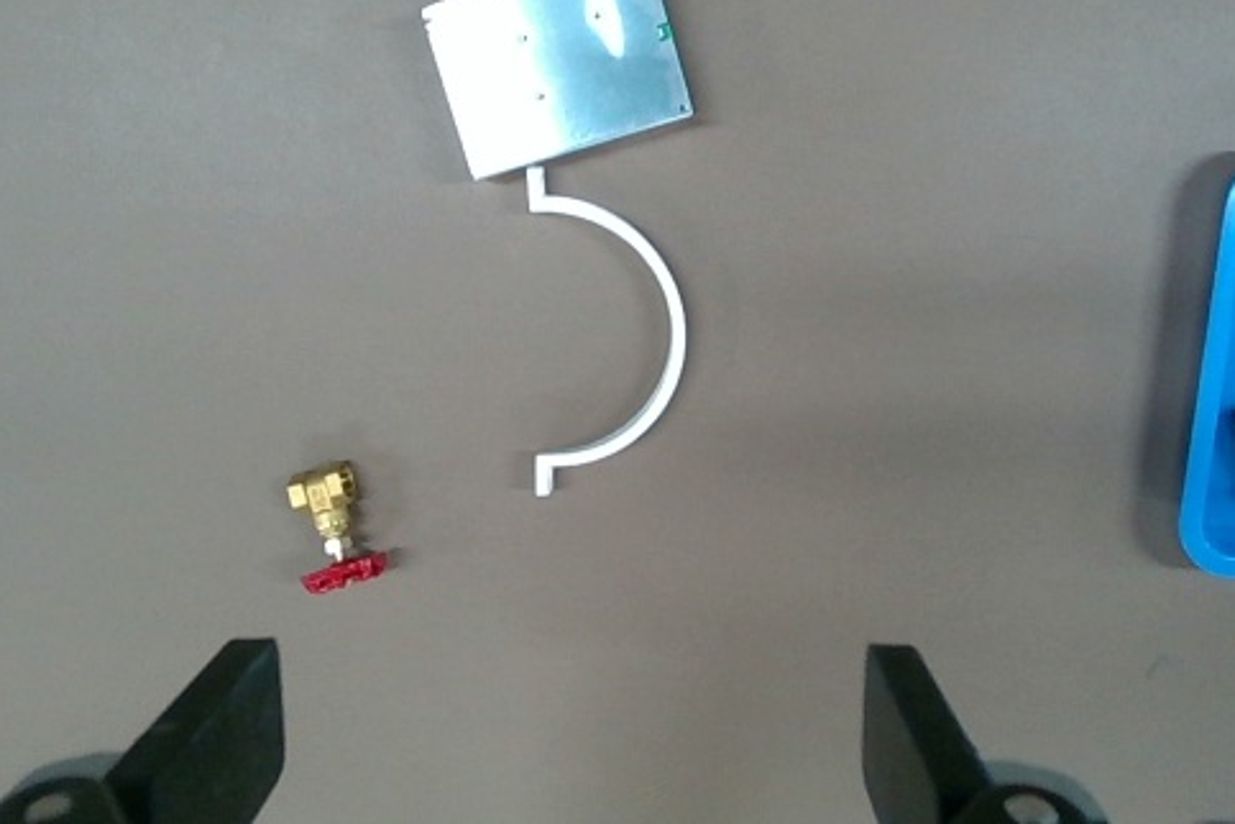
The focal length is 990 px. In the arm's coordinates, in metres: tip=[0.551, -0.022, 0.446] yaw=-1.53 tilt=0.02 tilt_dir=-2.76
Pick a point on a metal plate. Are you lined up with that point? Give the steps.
Metal plate: at (556, 57)
Going straight down, the gripper lands at: (613, 344)
Error right in the image ≈ -0.027 m
Error up in the image ≈ 0.167 m
Image right, in the arm's axes = (cos(yaw), sin(yaw)) = (cos(-1.53), sin(-1.53)) = (0.041, -0.999)
Image up, in the arm's axes = (-sin(yaw), cos(yaw)) = (0.999, 0.041)
Move = error right · image right + error up · image up = -0.027 · (0.041, -0.999) + 0.167 · (0.999, 0.041) = (0.166, 0.034) m
Goal = tip + move = (0.551, -0.022) + (0.166, 0.034) = (0.717, 0.012) m
Distance to move = √(0.166² + 0.034²) = 0.169 m
Lined up (within 0.02 m)? 0.169 ≥ 0.02, so no
